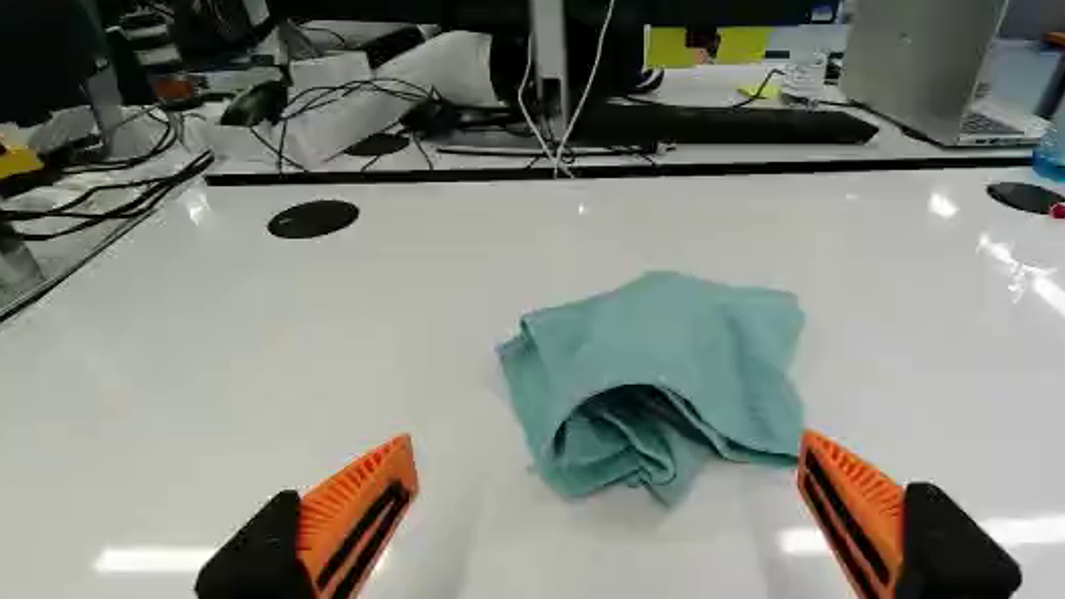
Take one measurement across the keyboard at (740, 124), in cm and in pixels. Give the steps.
True span ~ 42.1 cm
Edge pixels: (578, 124), (869, 124)
Span in pixels = 869 - 578 = 291 px
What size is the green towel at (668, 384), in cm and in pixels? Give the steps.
True span ~ 19.0 cm
Edge pixels: (524, 432), (794, 344)
Span in pixels = sqrt((794 - 524)**2 + (432 - 344)**2) = 284 px
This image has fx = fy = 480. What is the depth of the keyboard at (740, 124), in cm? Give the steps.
Distance = focal length * true span / span in pixels = 480 * 42.1 / 291 = 69.4 cm
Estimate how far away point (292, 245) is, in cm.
48.3
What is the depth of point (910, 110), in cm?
72.5
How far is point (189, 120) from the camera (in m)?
0.669
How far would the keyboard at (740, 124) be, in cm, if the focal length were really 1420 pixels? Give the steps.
Distance = focal length * true span / span in pixels = 1420 * 42.1 / 291 = 205.4 cm
